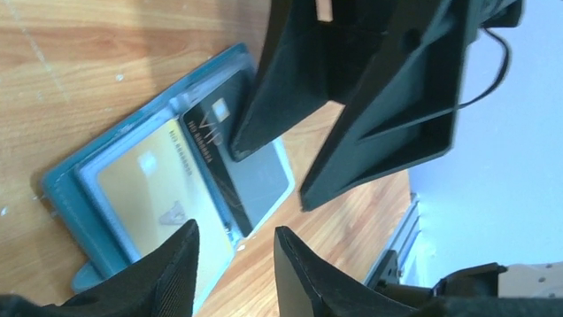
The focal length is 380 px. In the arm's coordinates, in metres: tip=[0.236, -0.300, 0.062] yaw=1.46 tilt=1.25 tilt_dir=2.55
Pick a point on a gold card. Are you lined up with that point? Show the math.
Gold card: pixel (149, 189)
Going straight down, the gripper lands at: (156, 229)
Error right in the image ≈ -0.006 m
Error up in the image ≈ 0.017 m
Image right, in the arm's axes = (cos(yaw), sin(yaw)) = (cos(1.46), sin(1.46)) = (0.111, 0.994)
Image up, in the arm's axes = (-sin(yaw), cos(yaw)) = (-0.994, 0.111)
Move = error right × image right + error up × image up = -0.006 × (0.111, 0.994) + 0.017 × (-0.994, 0.111) = (-0.018, -0.004) m
Target = tip + move = (0.236, -0.300) + (-0.018, -0.004) = (0.218, -0.304) m
Distance to move = √((-0.018)² + (-0.004)²) = 0.018 m
Lined up (within 0.02 m)? 0.018 < 0.02, so yes
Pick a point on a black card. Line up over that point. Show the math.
Black card: pixel (214, 140)
Going straight down, the gripper lands at: (156, 229)
Error right in the image ≈ 0.035 m
Error up in the image ≈ 0.048 m
Image right, in the arm's axes = (cos(yaw), sin(yaw)) = (cos(1.46), sin(1.46)) = (0.111, 0.994)
Image up, in the arm's axes = (-sin(yaw), cos(yaw)) = (-0.994, 0.111)
Move = error right × image right + error up × image up = 0.035 × (0.111, 0.994) + 0.048 × (-0.994, 0.111) = (-0.044, 0.040) m
Target = tip + move = (0.236, -0.300) + (-0.044, 0.040) = (0.192, -0.260) m
Distance to move = √((-0.044)² + 0.040²) = 0.059 m
Lined up already (within 0.02 m)? 0.059 ≥ 0.02, so no
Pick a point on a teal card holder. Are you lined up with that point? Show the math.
Teal card holder: pixel (67, 199)
Going straight down, the gripper lands at: (156, 229)
Error right in the image ≈ -0.042 m
Error up in the image ≈ 0.010 m
Image right, in the arm's axes = (cos(yaw), sin(yaw)) = (cos(1.46), sin(1.46)) = (0.111, 0.994)
Image up, in the arm's axes = (-sin(yaw), cos(yaw)) = (-0.994, 0.111)
Move = error right × image right + error up × image up = -0.042 × (0.111, 0.994) + 0.010 × (-0.994, 0.111) = (-0.015, -0.041) m
Target = tip + move = (0.236, -0.300) + (-0.015, -0.041) = (0.221, -0.341) m
Distance to move = √((-0.015)² + (-0.041)²) = 0.044 m
Lined up (within 0.02 m)? 0.044 ≥ 0.02, so no
